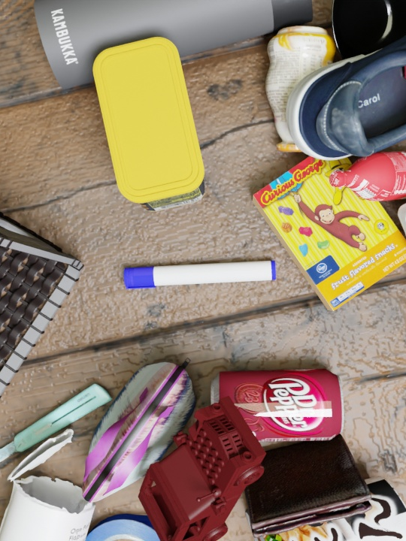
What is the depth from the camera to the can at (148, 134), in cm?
61.5
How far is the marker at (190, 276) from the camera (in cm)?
65.0
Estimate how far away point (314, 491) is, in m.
0.575
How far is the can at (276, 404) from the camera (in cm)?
62.0
